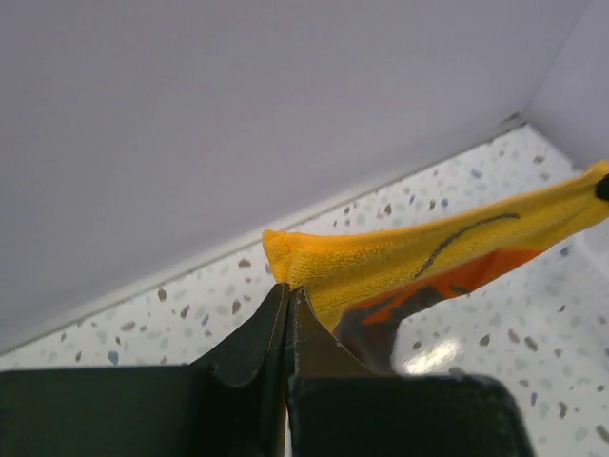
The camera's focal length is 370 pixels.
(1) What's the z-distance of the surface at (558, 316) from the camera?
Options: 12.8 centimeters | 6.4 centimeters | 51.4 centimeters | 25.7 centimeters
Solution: 51.4 centimeters
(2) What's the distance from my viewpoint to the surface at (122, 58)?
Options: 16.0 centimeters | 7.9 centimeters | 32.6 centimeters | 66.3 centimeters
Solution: 32.6 centimeters
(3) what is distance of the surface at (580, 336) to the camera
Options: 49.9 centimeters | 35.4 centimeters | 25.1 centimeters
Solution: 49.9 centimeters
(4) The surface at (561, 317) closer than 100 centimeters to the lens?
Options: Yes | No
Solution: Yes
